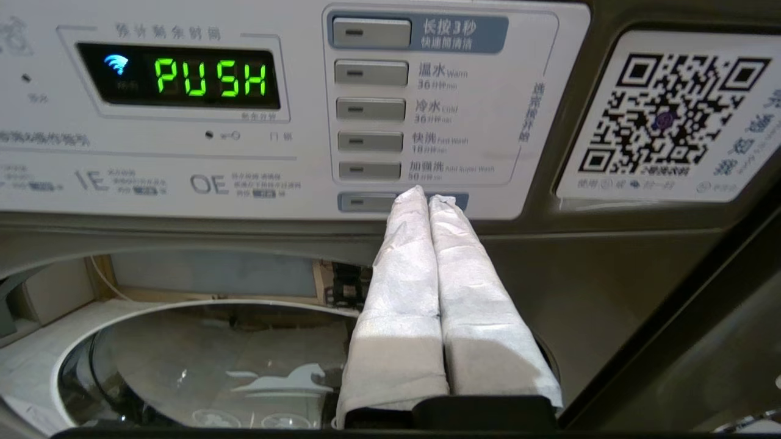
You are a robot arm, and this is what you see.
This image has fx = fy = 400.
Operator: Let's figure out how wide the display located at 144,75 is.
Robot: I'd say 0.024 m.
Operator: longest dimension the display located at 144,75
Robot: It measures roughly 0.073 m.
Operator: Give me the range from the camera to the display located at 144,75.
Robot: I'd estimate 0.159 m.
